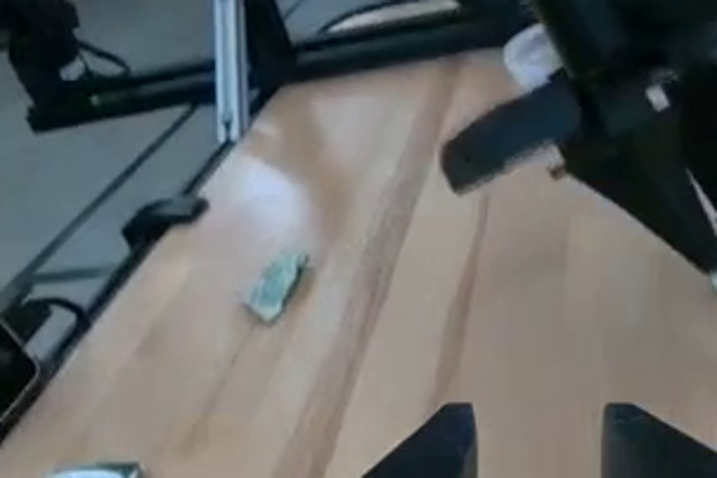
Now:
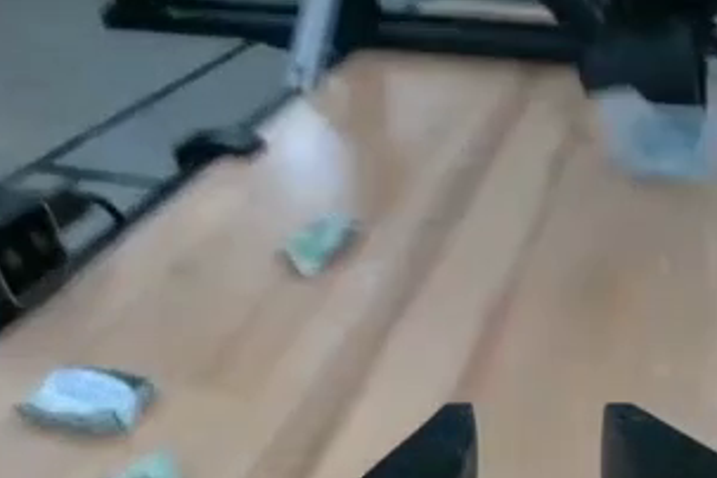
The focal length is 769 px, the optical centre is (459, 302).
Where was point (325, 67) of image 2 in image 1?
[249, 113]
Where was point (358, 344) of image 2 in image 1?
[332, 375]
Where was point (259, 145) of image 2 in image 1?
[202, 206]
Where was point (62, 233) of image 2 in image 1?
[26, 342]
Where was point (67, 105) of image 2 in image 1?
[34, 215]
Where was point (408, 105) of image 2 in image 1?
[337, 129]
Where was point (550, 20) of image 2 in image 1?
[454, 8]
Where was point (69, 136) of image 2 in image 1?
[44, 244]
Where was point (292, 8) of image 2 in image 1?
[211, 64]
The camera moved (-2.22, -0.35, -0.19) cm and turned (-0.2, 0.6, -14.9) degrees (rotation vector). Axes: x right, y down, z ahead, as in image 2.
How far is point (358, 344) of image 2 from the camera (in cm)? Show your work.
In image 1: (332, 375)
Lens distortion: small
Corrected for the turn = (332, 375) rotated by (0.2, -0.6, 14.9) degrees = (310, 336)
Shift in x = 310 - 358 = -48 px
Pixels from centre = 310 - 459 = -149 px
Depth = (focal length * move right - pixels from centre * move ahead) / shift = (769 * (-2.22) - (-149) * (-0.19)) / (-48) = (-1707.18 - 28.31) / (-48) = -1735.49 / (-48) = 36.2 cm
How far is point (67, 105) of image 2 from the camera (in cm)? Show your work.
In image 1: (34, 215)
Lens distortion: small
Corrected for the turn = (34, 215) rotated by (0.2, -0.6, 14.9) degrees = (61, 104)
Shift in x = 61 - 67 = -6 px, too small to triangulate
Depth ~ 290.8 cm
